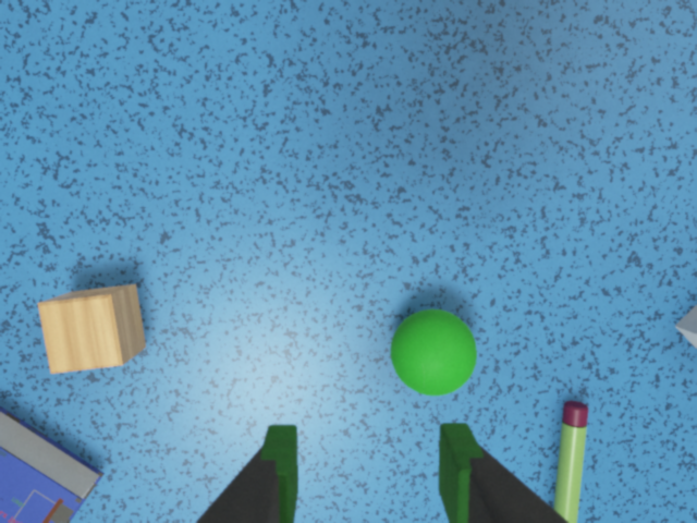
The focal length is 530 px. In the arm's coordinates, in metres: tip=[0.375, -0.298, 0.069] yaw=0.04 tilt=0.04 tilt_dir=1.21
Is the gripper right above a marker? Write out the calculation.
Marker: at (571, 460)
Spot straight below the gripper: (349, 321)
Gap right in the image: about 0.117 m
Gap up in the image: about -0.075 m
Image right, in the arm's axes = (cos(yaw), sin(yaw)) = (cos(0.04), sin(0.04)) = (0.999, 0.040)
Image up, in the arm's axes = (-sin(yaw), cos(yaw)) = (-0.040, 0.999)
Move = gap right * image right + gap up * image up = 0.117 * (0.999, 0.040) + (-0.075) * (-0.040, 0.999) = (0.120, -0.070) m
Target = tip + move = (0.375, -0.298) + (0.120, -0.070) = (0.495, -0.368) m
Length of the move = sqrt(0.120^2 + (-0.070)^2) = 0.139 m
Lined up (within 0.02 m)? 0.139 >= 0.02, so no
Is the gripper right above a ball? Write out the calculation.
Ball: at (433, 352)
Spot straight below the gripper: (349, 321)
Gap right in the image: about 0.038 m
Gap up in the image: about -0.007 m
Image right, in the arm's axes = (cos(yaw), sin(yaw)) = (cos(0.04), sin(0.04)) = (0.999, 0.040)
Image up, in the arm's axes = (-sin(yaw), cos(yaw)) = (-0.040, 0.999)
Move = gap right * image right + gap up * image up = 0.038 * (0.999, 0.040) + (-0.007) * (-0.040, 0.999) = (0.038, -0.005) m
Target = tip + move = (0.375, -0.298) + (0.038, -0.005) = (0.413, -0.303) m
Length of the move = sqrt(0.038^2 + (-0.005)^2) = 0.038 m
Lined up (within 0.02 m)? 0.038 >= 0.02, so no
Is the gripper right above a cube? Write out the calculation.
Cube: at (92, 328)
Spot straight below the gripper: (349, 321)
Gap right in the image: about -0.121 m
Gap up in the image: about 0.006 m
Image right, in the arm's axes = (cos(yaw), sin(yaw)) = (cos(0.04), sin(0.04)) = (0.999, 0.040)
Image up, in the arm's axes = (-sin(yaw), cos(yaw)) = (-0.040, 0.999)
Move = gap right * image right + gap up * image up = -0.121 * (0.999, 0.040) + 0.006 * (-0.040, 0.999) = (-0.121, 0.001) m
Target = tip + move = (0.375, -0.298) + (-0.121, 0.001) = (0.254, -0.297) m
Length of the move = sqrt((-0.121)^2 + 0.001^2) = 0.121 m
Lined up (within 0.02 m)? 0.121 >= 0.02, so no
